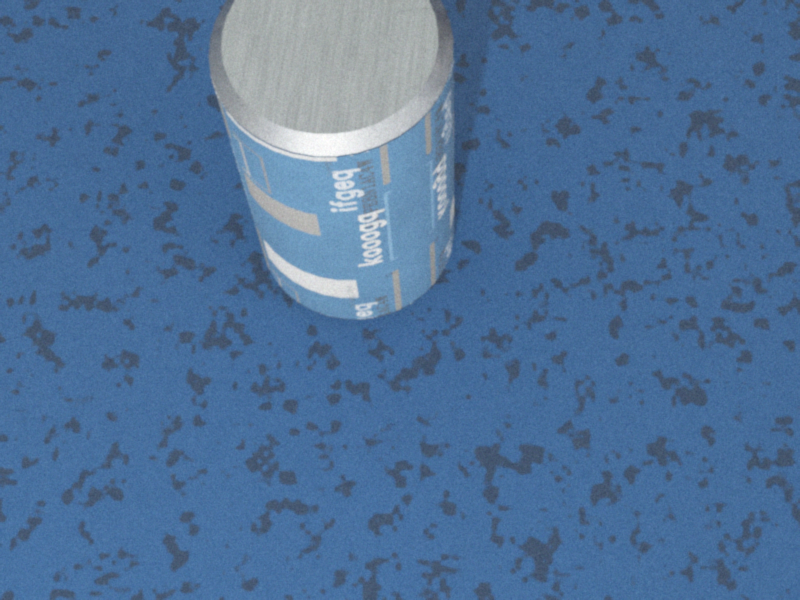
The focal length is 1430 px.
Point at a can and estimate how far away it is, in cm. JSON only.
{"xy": [343, 144], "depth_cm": 37.0}
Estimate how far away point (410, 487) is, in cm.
45.7
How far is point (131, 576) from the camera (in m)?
0.449
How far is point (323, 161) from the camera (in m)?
0.374
